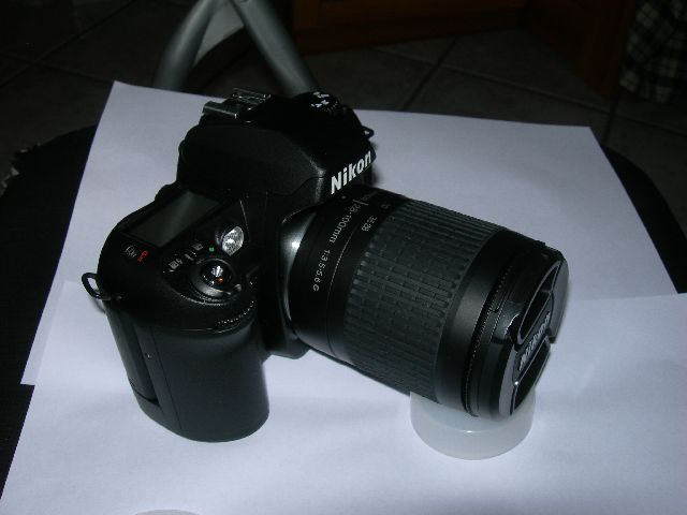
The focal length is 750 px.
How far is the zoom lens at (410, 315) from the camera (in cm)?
28.1
